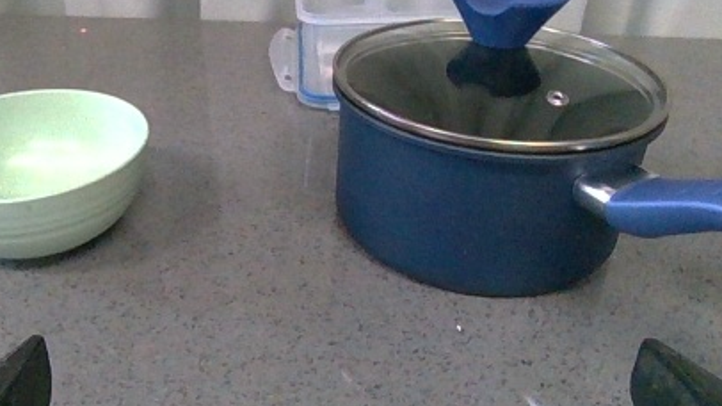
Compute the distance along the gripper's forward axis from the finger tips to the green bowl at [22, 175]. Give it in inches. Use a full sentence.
The fingertips would draw level with the green bowl at [22, 175] after a forward move of 12.1 inches.
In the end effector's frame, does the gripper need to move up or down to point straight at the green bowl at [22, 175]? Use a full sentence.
In the tool frame, pointing straight at the green bowl at [22, 175] requires the gripper to move down.
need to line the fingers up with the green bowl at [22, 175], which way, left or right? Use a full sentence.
The lateral correction needed for the green bowl at [22, 175] is to the left.
